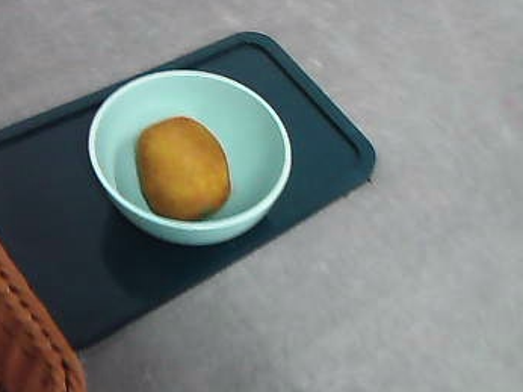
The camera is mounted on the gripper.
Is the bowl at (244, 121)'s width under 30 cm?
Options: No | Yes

Yes

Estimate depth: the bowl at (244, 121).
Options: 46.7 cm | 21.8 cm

46.7 cm

